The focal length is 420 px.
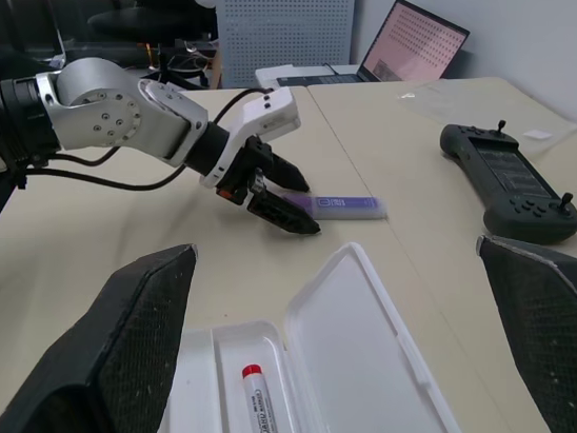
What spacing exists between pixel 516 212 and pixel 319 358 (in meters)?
0.256

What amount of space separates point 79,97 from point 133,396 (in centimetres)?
29.8

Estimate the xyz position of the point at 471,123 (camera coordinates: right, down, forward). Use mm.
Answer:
(283, -144, 633)

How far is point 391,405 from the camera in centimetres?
20.8

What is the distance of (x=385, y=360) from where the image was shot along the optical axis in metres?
0.219

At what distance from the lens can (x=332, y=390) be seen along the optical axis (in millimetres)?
251

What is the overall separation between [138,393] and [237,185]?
0.336 m

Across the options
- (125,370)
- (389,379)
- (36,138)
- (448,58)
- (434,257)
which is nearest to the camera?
(125,370)

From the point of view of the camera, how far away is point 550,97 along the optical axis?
0.696 meters

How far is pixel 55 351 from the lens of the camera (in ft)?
0.203

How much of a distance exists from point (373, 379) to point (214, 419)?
4.35 inches

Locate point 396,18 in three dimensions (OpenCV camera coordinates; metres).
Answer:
(0.286, -0.524, 1.080)

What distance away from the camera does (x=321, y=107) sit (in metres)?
0.665

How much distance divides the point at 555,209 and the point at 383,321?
0.284 metres

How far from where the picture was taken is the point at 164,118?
352mm

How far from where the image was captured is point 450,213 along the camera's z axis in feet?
1.490

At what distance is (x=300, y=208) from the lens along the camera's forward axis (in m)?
0.409

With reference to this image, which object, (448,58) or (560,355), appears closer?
(560,355)

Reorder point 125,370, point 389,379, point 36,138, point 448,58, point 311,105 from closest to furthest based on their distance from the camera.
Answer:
point 125,370 < point 389,379 < point 36,138 < point 311,105 < point 448,58

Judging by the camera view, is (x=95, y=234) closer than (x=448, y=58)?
Yes

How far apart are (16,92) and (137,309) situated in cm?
30.9

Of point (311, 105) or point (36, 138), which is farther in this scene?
point (311, 105)

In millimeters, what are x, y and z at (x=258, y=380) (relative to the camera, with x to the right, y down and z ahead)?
(-20, 111, 281)
